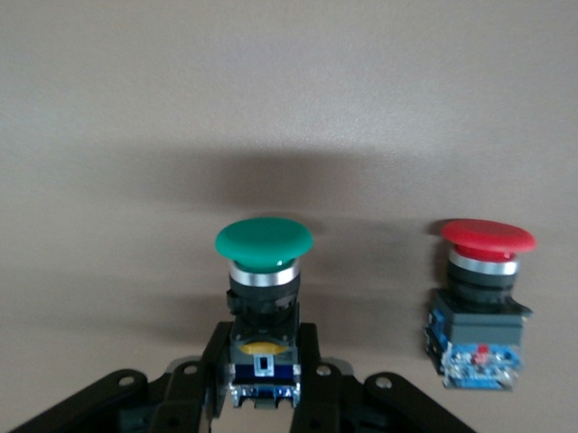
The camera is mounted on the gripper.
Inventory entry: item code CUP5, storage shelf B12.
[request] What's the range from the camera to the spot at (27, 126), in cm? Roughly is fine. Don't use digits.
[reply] Eighteen centimetres.
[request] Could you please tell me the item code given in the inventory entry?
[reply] The item code is CUP5.
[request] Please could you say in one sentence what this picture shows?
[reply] The picture shows a black gripper with a green push button between its jaws and a red push button to the right on a plain surface.
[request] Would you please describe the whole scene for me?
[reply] Two mushroom-shaped push buttons, one green and one red, are seen against a plain greyish-beige surface. The green one is between the black jaws of a gripper, while the red one is off to the right. Both have silver collars and dark bodies with blue parts at the bottom, and soft shadows fall on the surface.
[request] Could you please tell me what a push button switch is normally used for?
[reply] It is normally pressed by hand to start, stop or otherwise control a machine or electrical circuit.
